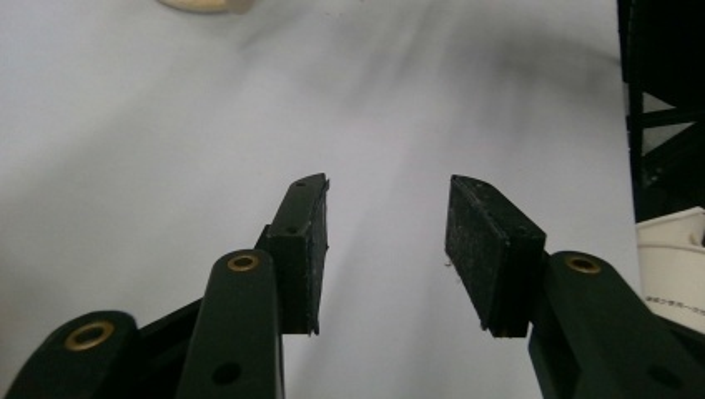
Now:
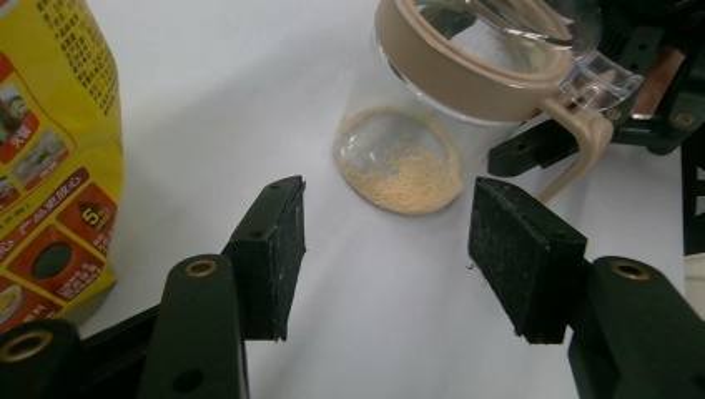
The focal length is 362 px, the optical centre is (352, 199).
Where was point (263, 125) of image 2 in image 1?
[157, 174]
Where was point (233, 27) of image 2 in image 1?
[112, 60]
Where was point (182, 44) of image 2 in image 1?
[49, 92]
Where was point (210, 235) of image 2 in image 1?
hidden
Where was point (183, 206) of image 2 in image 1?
[68, 293]
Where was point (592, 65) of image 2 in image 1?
moved
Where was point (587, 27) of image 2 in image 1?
moved
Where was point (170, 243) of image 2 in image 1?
hidden
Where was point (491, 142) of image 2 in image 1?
moved
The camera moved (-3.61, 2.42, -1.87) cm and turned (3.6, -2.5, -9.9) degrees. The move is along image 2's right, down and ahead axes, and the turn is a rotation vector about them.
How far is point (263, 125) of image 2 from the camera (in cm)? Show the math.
Match in image 1: (157, 174)
Lens distortion: small
Corrected for the turn = (157, 174) rotated by (-3.6, 2.5, 9.9) degrees = (183, 166)
Disparity in x = 183 - 263 = -80 px
Pixels from centre = 183 - 352 = -169 px
Depth = (focal length × move right - pixels from centre × move ahead) / disparity = (362 × (-3.61) - (-169) × (-1.87)) / (-80) = (-1306.82 - 316.03) / (-80) = -1622.85 / (-80) = 20.3 cm
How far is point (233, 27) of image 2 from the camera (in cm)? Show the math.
Match in image 1: (112, 60)
Lens distortion: small
Corrected for the turn = (112, 60) rotated by (-3.6, 2.5, 9.9) degrees = (163, 53)
Disparity in x = 163 - 233 = -70 px
Pixels from centre = 163 - 352 = -189 px
Depth = (focal length × move right - pixels from centre × move ahead) / disparity = (362 × (-3.61) - (-189) × (-1.87)) / (-70) = (-1306.82 - 353.43) / (-70) = -1660.25 / (-70) = 23.7 cm
